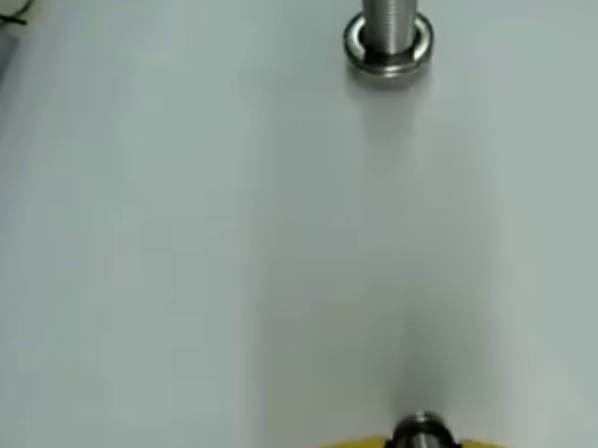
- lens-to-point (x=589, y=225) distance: 13.0 centimetres
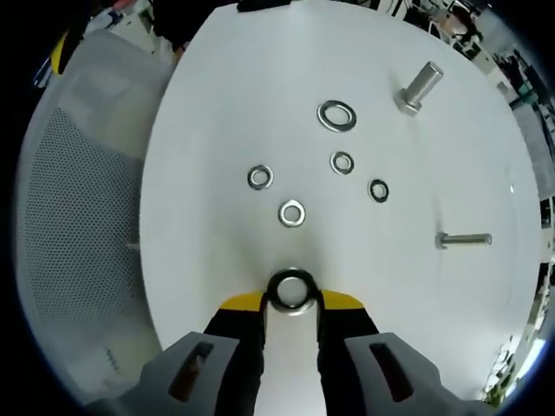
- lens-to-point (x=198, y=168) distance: 13.4 centimetres
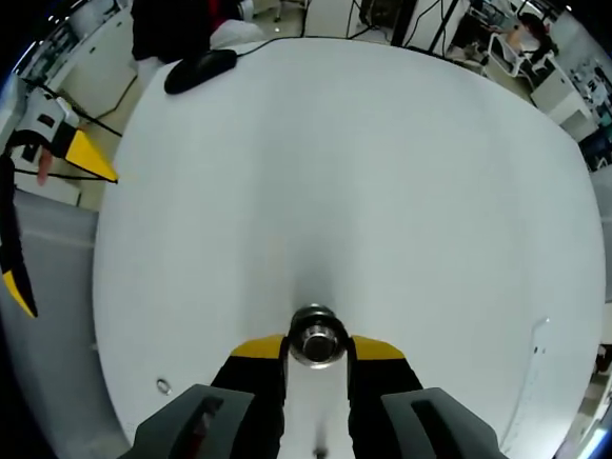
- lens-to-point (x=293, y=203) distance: 19.1 centimetres
